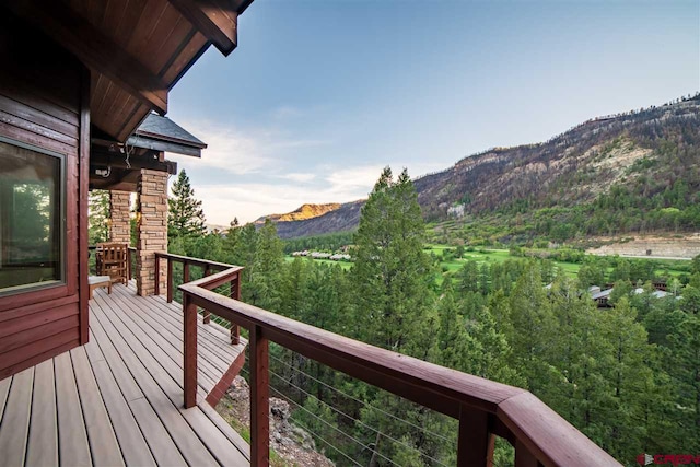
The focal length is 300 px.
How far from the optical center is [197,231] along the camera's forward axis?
27.3 metres

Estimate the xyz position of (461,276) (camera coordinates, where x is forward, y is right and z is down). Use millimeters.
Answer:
(42125, 15810, 6075)

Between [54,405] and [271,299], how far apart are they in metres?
19.6

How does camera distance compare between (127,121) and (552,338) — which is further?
(552,338)

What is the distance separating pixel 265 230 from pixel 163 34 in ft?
71.0

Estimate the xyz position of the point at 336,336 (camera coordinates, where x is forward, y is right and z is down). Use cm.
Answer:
(126, -6, 44)

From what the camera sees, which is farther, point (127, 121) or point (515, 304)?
point (515, 304)

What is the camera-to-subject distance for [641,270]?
38.7 metres

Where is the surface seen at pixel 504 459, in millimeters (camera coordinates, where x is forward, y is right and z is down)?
(10008, 5236, 7660)

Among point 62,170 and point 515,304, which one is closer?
point 62,170

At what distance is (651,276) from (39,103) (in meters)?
54.3

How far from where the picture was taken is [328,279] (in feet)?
81.0

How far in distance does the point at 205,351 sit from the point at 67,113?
297cm

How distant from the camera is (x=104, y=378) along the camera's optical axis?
2.88 m

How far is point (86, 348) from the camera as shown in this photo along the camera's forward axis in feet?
12.0

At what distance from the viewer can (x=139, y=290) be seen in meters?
6.43

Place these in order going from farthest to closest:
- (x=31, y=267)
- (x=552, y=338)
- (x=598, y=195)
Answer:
(x=598, y=195), (x=552, y=338), (x=31, y=267)

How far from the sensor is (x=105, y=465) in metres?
1.78

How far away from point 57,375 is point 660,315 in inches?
1300

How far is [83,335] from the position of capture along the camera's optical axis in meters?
2.96

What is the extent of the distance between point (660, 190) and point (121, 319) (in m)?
82.2

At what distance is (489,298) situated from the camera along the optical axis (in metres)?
26.9

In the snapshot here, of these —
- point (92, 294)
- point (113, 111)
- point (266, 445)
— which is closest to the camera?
point (266, 445)
